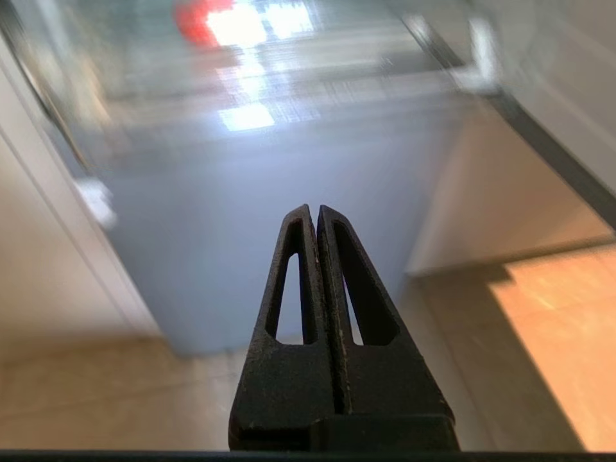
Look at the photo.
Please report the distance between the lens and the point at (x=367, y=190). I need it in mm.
about 765 millimeters
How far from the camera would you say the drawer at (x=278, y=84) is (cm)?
about 57.5 centimeters
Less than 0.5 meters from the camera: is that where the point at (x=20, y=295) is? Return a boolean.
false
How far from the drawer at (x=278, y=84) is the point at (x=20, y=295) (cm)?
about 74.9 centimeters
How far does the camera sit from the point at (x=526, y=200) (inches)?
about 41.4 inches
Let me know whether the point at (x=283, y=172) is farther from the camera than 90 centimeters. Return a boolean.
false
